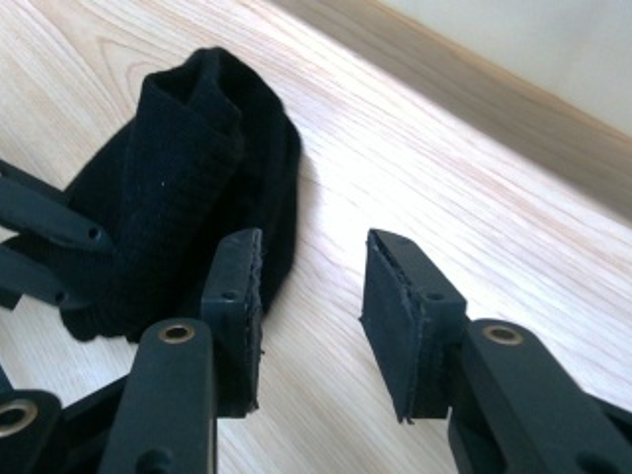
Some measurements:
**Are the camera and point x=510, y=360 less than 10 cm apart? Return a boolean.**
True

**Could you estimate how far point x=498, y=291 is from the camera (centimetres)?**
13.8 cm.

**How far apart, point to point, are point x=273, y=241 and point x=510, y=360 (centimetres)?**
9.9 cm.

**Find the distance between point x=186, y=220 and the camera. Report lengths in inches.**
3.9 in.

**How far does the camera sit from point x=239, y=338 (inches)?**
2.7 in.

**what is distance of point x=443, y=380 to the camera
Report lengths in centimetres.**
7.6 cm.

